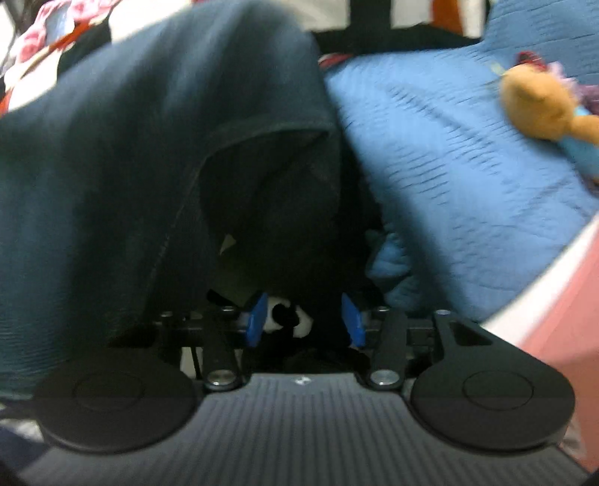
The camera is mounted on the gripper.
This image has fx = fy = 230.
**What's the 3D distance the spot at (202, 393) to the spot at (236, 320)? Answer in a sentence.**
As the crow flies, the spot at (202, 393) to the spot at (236, 320) is 44 millimeters.

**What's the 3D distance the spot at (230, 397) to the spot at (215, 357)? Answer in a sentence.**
As the crow flies, the spot at (230, 397) to the spot at (215, 357) is 20 millimeters.

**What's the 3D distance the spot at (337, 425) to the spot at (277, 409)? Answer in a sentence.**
As the crow flies, the spot at (337, 425) to the spot at (277, 409) is 17 millimeters.

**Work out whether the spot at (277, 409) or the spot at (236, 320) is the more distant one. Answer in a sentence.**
Of the spot at (277, 409) and the spot at (236, 320), the one farther from the camera is the spot at (236, 320).

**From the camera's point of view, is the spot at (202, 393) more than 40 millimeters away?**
yes

